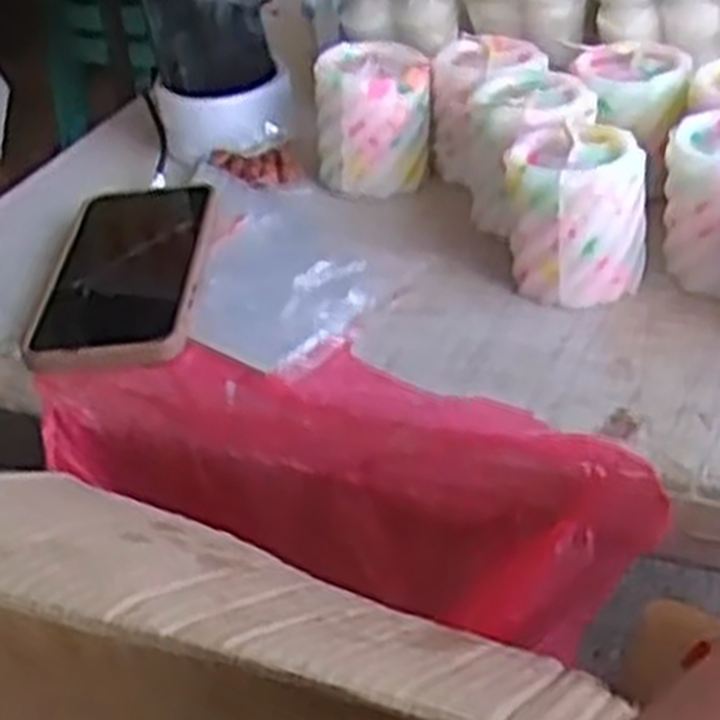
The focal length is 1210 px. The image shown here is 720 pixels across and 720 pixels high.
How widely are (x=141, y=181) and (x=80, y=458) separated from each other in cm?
19.9

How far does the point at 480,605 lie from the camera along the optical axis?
0.567 m

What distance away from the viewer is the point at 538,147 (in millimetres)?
573

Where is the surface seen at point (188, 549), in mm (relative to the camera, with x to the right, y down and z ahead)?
(-70, 78, 509)

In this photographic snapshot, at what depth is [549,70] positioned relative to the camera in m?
0.666

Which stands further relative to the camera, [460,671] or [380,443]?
[380,443]

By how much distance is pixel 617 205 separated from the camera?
56.2 centimetres

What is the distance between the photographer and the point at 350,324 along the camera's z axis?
1.975 feet

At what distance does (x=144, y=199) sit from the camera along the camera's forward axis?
71.9cm

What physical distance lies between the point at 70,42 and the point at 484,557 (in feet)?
5.344

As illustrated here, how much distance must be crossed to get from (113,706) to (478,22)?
0.463 meters

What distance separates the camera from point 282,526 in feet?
2.002

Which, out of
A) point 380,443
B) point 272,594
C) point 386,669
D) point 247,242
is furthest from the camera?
point 247,242

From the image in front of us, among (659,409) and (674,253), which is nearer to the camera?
(659,409)

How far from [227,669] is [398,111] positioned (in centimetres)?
39.0

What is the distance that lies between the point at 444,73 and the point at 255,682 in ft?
1.359

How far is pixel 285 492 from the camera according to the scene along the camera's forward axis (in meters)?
0.598

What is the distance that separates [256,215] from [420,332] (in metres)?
0.155

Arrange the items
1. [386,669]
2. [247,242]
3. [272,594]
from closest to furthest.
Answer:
1. [386,669]
2. [272,594]
3. [247,242]

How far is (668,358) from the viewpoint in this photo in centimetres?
55.6

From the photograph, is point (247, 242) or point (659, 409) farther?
point (247, 242)

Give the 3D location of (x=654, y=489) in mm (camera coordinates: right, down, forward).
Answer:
(121, 53, 500)

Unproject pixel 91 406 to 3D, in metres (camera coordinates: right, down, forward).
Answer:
(-0.138, 0.023, 0.628)
